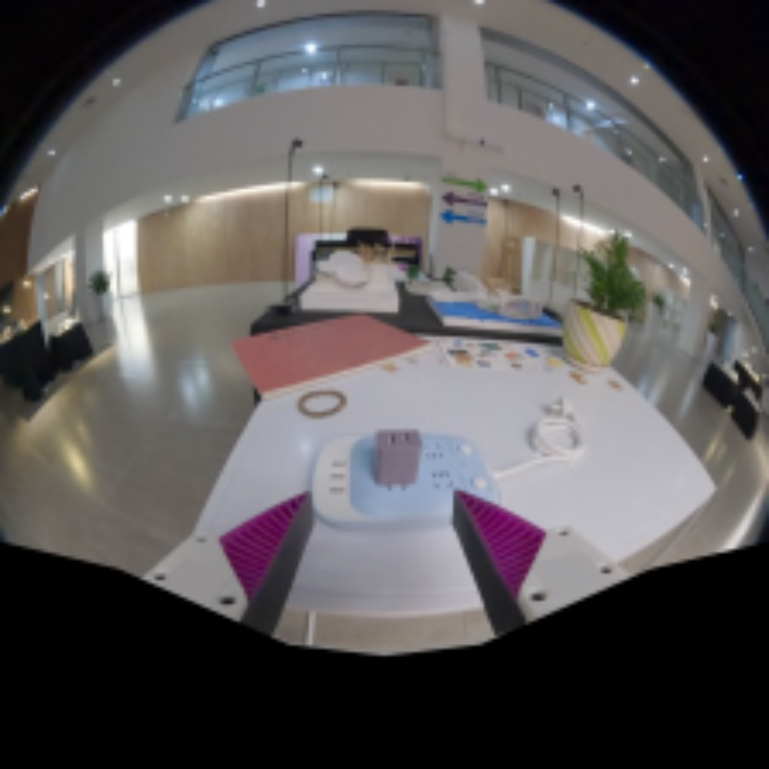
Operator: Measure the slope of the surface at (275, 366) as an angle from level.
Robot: approximately 1°
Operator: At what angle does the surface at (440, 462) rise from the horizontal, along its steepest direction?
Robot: approximately 6°
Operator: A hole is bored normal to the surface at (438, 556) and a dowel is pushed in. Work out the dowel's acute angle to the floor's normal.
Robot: approximately 0°
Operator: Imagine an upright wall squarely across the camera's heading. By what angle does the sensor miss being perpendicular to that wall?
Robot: approximately 62°
